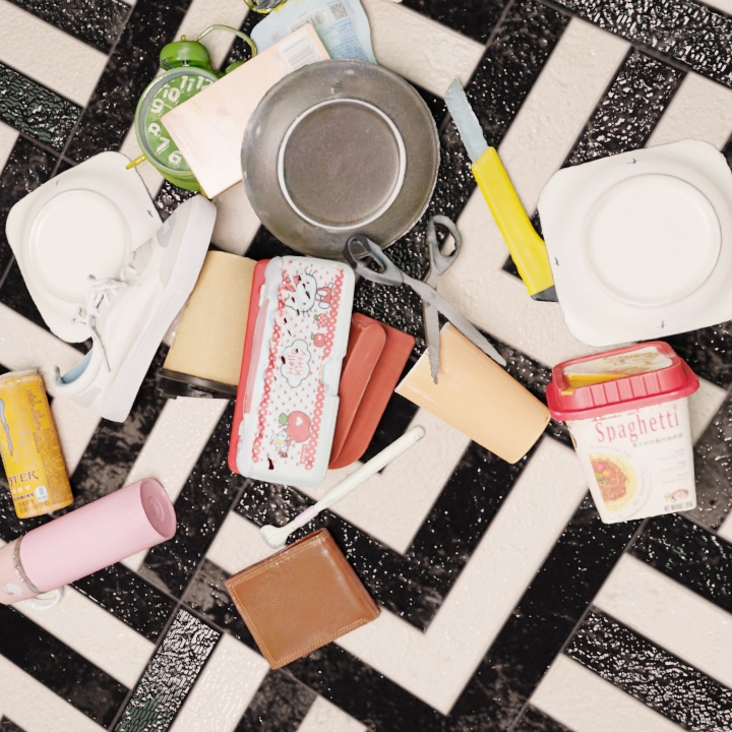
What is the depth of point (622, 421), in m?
0.724
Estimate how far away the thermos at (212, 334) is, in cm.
88.0
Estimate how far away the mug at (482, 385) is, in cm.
82.8
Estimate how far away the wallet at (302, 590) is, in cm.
90.1
